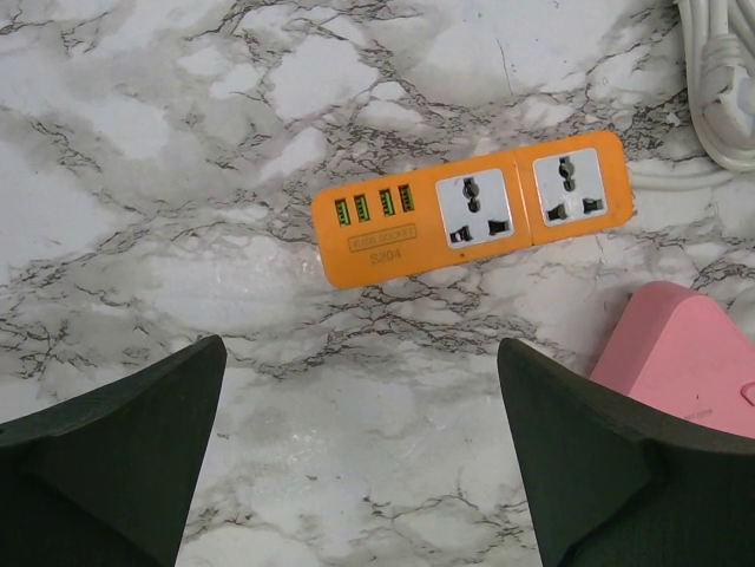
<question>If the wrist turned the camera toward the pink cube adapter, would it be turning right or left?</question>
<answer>Right</answer>
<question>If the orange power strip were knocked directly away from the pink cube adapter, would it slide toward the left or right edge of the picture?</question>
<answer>Left</answer>
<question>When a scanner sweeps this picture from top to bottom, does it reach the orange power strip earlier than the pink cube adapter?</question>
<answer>Yes</answer>
